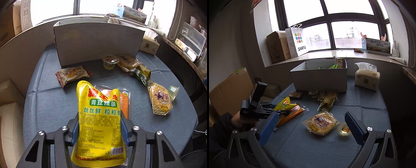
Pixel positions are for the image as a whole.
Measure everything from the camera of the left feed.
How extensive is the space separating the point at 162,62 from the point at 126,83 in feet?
1.057

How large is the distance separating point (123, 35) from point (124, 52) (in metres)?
0.069

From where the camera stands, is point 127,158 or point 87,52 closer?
point 127,158

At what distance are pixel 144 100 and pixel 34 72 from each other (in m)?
0.325

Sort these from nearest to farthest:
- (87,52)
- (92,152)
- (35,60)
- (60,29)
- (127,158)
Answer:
(92,152), (127,158), (60,29), (87,52), (35,60)

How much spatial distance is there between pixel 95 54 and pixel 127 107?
173 millimetres

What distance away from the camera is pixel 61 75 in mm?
170

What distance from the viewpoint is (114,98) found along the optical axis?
10.5 centimetres

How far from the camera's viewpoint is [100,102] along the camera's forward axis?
0.098 meters

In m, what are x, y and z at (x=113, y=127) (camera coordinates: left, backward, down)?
(-0.012, -0.085, 0.049)

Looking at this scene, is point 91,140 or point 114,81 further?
point 114,81

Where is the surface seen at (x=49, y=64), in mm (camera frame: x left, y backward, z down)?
(171, -217, -66)

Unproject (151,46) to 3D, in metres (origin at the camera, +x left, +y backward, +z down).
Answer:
(-0.247, -0.342, -0.197)

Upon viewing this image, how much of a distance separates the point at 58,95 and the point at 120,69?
0.176 m

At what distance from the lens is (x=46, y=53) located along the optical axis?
269mm

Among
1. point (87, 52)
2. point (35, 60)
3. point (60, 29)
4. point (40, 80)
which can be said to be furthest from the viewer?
point (35, 60)

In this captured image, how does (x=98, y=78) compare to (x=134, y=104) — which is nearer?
(x=134, y=104)

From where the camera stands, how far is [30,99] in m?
0.132

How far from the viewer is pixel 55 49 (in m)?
0.289

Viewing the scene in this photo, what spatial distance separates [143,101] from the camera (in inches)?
6.76

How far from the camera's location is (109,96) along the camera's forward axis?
0.362 feet

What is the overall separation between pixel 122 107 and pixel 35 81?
0.227m

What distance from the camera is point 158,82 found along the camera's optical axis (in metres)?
0.228
